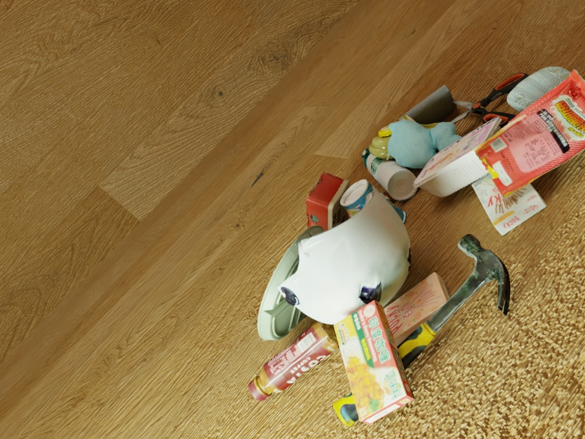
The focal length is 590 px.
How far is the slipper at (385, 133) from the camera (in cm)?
130.0
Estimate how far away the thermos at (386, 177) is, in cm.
131.0
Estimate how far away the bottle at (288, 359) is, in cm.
102.1
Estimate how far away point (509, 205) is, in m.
0.977
